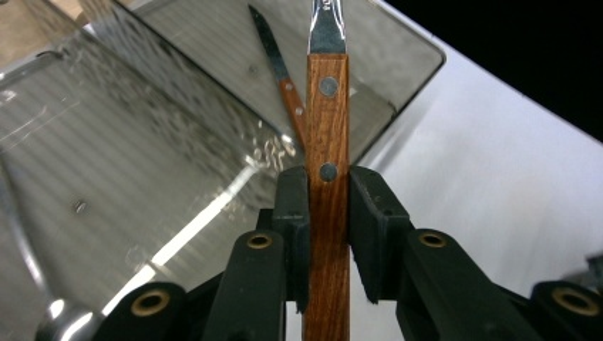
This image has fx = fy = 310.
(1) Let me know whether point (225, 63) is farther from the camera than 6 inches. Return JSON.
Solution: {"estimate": true}
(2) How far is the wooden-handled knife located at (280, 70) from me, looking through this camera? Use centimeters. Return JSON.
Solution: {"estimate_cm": 29.3}
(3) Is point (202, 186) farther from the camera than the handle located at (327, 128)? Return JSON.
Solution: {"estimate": true}
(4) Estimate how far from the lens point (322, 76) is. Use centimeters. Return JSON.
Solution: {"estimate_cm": 8.4}
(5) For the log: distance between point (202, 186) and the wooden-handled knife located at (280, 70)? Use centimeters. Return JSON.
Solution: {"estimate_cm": 13.4}
